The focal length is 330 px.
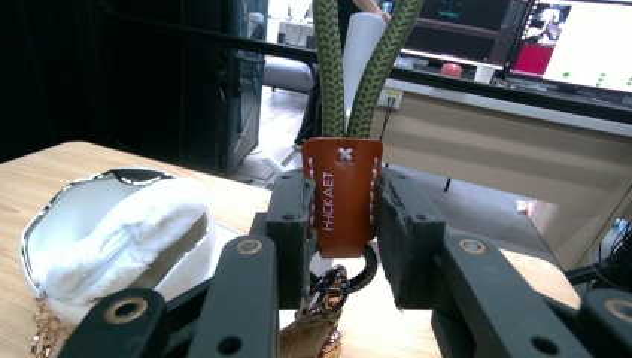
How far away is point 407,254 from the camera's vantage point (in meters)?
0.075

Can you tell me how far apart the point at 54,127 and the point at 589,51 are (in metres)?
2.326

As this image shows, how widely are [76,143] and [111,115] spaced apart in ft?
3.006

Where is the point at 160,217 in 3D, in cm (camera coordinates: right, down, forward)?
(-10.6, 2.6, 22.0)

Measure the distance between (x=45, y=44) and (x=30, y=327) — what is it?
122.2 cm

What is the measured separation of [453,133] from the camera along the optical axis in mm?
1421

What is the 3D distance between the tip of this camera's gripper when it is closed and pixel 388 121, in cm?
140.7

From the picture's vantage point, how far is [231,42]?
3.519 ft

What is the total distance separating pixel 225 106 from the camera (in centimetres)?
150.8

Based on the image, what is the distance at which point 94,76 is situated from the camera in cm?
123.2

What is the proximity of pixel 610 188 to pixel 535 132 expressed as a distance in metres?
0.415

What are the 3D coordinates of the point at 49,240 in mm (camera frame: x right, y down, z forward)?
(-209, 49, 253)

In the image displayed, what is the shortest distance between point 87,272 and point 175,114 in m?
1.350

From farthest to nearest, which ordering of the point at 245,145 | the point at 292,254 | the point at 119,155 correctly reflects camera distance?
the point at 245,145 > the point at 119,155 > the point at 292,254

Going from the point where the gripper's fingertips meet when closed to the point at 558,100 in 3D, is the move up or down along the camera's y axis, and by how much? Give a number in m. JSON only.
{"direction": "up", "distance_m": 0.246}

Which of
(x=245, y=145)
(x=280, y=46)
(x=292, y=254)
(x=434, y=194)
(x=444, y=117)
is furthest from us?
(x=434, y=194)

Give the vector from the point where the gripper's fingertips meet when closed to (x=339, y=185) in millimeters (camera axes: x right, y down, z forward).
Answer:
(-2, -5, -20)

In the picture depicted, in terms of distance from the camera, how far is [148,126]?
1.448 meters

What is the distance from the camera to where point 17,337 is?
0.833 feet

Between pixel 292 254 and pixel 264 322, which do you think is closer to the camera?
pixel 264 322

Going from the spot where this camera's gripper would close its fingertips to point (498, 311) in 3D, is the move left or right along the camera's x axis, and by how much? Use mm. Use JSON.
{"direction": "right", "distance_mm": 21}

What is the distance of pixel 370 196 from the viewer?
0.094 metres

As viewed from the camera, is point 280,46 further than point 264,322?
Yes

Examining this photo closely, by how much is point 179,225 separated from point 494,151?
1482 mm

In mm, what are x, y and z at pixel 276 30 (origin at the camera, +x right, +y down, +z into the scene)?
(-256, -978, 2136)

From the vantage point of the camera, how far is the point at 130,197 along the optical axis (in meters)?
0.218

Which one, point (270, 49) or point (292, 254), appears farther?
point (270, 49)
